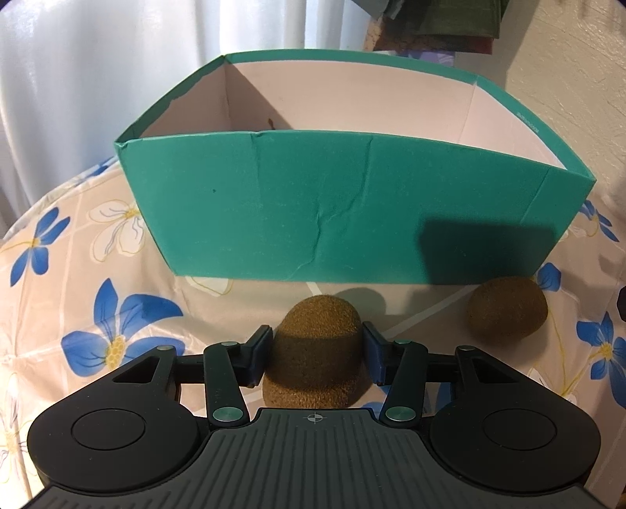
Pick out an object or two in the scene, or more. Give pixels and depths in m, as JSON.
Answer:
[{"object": "floral-clothed desk", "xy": [78, 274], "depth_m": 0.195}, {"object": "fuzzy brown oval kiwi", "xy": [313, 352], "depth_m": 0.123}]

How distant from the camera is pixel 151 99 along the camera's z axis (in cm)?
34.1

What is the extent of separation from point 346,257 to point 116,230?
0.693 ft

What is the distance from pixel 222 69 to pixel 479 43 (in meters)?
0.320

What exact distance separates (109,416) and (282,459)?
0.043m

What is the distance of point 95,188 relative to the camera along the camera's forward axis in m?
0.273

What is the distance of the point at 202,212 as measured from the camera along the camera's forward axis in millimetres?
148

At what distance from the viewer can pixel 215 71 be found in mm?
235

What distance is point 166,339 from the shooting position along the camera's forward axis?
0.165 meters

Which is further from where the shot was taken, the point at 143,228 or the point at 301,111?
the point at 301,111

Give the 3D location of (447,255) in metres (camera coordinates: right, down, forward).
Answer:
(0.084, -0.002, 0.171)

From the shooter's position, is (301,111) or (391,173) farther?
(301,111)

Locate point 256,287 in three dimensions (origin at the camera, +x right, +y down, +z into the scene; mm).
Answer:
(-38, 19, 194)

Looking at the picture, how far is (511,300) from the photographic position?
0.150 metres

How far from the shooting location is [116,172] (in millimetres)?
282

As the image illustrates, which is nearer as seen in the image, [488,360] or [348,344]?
[488,360]

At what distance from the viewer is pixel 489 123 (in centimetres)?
24.4

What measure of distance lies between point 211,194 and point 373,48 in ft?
1.142
